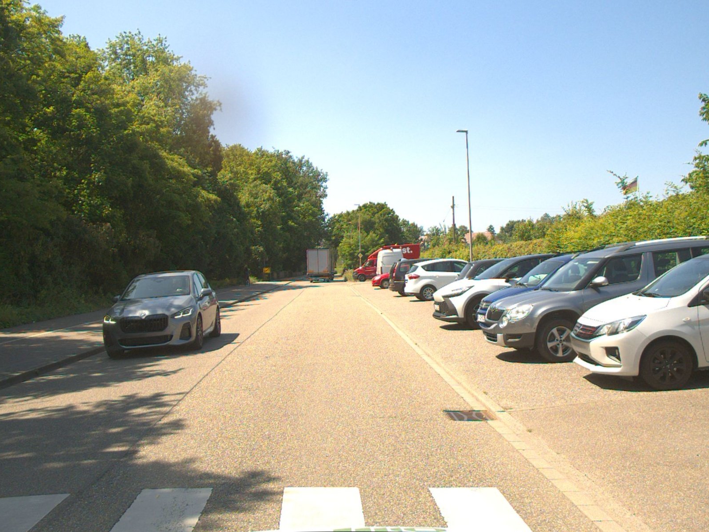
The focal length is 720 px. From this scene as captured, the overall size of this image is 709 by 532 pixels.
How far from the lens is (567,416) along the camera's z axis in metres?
7.29

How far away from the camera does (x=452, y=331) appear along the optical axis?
1635cm

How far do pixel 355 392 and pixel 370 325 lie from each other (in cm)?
985

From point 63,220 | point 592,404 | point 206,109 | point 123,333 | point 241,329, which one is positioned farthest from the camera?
point 206,109

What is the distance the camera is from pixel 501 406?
7.97 m

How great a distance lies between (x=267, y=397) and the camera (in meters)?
8.52

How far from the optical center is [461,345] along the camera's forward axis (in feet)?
44.7

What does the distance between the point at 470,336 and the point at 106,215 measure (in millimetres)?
21946

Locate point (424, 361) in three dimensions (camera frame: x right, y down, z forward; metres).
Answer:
(1.17, 1.51, 11.88)

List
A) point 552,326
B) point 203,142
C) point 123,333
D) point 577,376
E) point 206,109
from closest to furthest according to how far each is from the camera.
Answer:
point 577,376 < point 552,326 < point 123,333 < point 203,142 < point 206,109

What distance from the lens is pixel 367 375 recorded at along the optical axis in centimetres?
1032

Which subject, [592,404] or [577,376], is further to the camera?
[577,376]

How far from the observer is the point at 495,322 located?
1155 centimetres

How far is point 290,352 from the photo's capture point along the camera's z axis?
43.0ft

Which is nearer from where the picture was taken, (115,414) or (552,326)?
(115,414)

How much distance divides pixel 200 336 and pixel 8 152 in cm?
1659

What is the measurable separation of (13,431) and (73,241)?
957 inches

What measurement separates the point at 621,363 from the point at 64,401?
688 centimetres

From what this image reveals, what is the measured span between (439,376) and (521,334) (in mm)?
1732

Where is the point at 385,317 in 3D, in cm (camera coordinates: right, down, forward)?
(95, 148, 2180)

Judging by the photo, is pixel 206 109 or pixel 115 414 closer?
pixel 115 414

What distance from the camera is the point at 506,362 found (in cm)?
1118

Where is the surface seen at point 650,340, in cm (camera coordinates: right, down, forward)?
(344, 82, 832)
